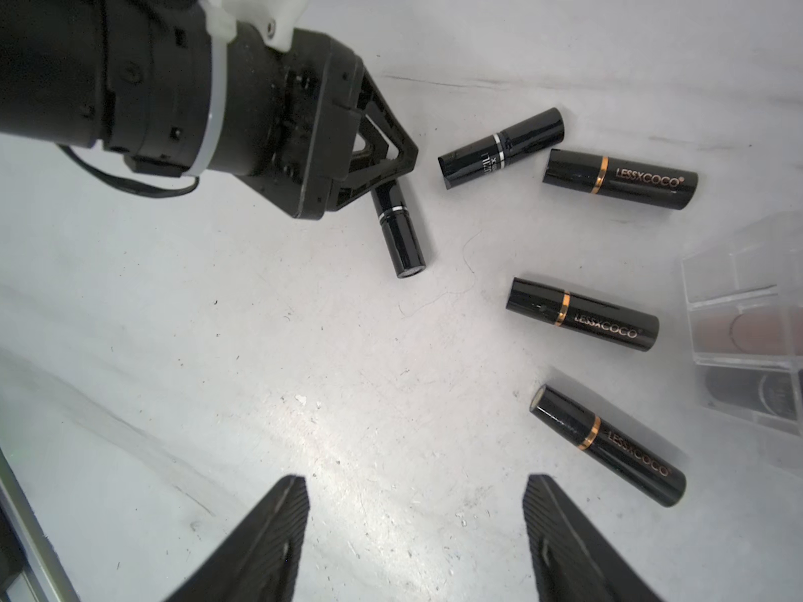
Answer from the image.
Set the gripper width for the glossy black lipstick located at (587, 431): how wide is it, in centimetres?
Answer: 1.9 cm
If I'm looking through this camera, how far away is the glossy black lipstick located at (587, 431)?
A. 9.3 cm
B. 18.0 cm
Answer: B
